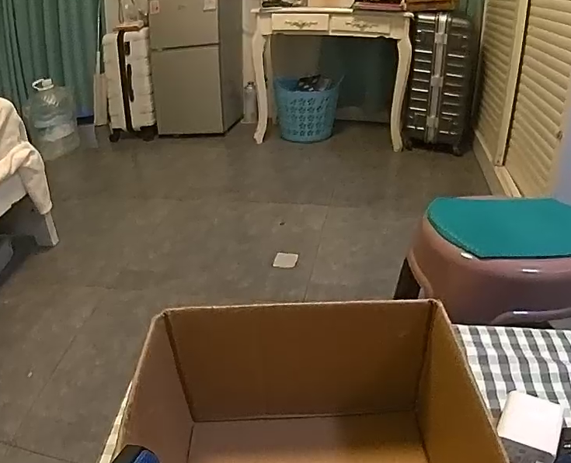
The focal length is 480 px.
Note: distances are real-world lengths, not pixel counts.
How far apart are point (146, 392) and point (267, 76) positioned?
2.387 meters

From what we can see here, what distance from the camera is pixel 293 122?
245.1cm

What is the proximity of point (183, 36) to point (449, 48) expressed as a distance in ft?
4.370

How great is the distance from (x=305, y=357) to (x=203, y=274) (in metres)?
1.164

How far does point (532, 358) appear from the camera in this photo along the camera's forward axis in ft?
1.260

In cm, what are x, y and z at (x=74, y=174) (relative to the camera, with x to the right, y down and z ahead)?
(-108.6, -32.4, 229.7)

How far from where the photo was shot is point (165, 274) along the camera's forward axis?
145.4 centimetres

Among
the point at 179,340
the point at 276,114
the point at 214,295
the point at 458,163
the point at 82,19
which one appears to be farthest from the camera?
the point at 82,19

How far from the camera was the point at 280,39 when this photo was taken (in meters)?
2.553

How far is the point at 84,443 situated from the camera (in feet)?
2.975

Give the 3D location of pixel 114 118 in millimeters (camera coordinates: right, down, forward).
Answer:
(-1016, -693, 2665)

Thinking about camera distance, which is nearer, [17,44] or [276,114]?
[276,114]

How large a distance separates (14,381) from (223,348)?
1059 millimetres

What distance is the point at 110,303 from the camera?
133.8cm

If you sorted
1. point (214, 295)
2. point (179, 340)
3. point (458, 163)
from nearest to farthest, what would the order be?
point (179, 340) < point (214, 295) < point (458, 163)

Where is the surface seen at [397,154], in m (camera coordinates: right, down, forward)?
(0.538, -0.388, 2.296)

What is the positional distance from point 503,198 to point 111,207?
5.184 feet

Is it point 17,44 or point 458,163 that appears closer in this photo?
point 458,163

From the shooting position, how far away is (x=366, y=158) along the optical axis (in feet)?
7.391

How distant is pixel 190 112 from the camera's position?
2.574 meters

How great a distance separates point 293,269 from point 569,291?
0.926m

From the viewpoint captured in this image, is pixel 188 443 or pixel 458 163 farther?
pixel 458 163

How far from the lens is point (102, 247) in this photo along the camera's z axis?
63.98 inches
